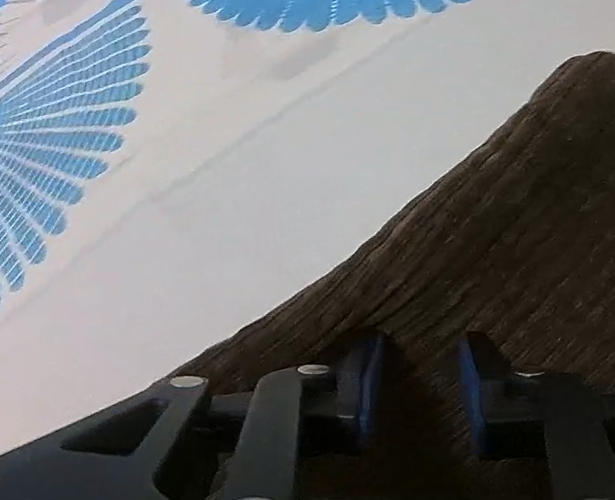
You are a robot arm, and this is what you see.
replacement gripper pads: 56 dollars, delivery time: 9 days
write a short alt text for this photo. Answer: a dark gripper over a brown, ribbed surface beside a white surface with blue fan-like patterns.
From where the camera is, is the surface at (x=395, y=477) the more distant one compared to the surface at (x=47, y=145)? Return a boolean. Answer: False
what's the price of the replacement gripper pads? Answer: the replacement gripper pads cost 56 dollars.
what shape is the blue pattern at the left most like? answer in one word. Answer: fan
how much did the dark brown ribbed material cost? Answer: i can't tell what it cost from the photo.
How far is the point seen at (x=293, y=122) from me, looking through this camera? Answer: 9 in
